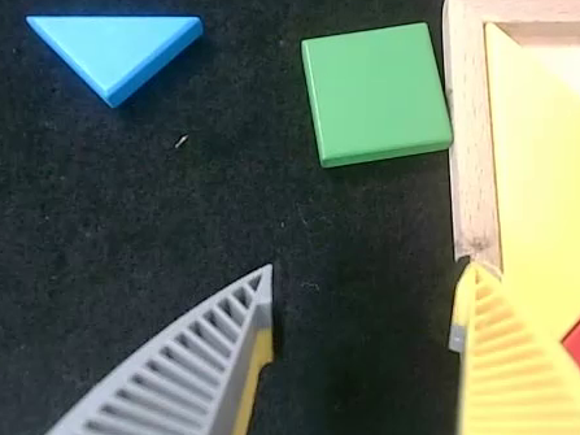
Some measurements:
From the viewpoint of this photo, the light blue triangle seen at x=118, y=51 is 15.9 cm away.
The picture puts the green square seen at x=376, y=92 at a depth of 15.3 cm.
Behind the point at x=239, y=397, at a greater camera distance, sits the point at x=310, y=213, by 5.5 cm.
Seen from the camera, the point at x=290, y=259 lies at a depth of 15.4 cm.
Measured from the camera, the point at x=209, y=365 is 10.2 cm away.
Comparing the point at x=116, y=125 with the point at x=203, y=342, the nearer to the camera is the point at x=203, y=342.
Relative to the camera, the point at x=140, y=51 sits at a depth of 15.9 cm.
